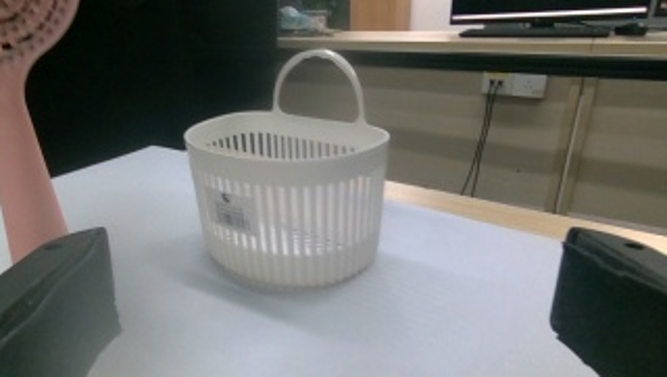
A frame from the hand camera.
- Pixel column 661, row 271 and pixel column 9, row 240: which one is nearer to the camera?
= pixel column 661, row 271
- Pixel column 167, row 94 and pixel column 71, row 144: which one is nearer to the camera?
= pixel column 71, row 144
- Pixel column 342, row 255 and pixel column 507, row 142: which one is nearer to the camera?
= pixel column 342, row 255
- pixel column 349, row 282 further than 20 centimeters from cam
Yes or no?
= yes
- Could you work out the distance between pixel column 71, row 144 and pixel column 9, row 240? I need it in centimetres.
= 107.1
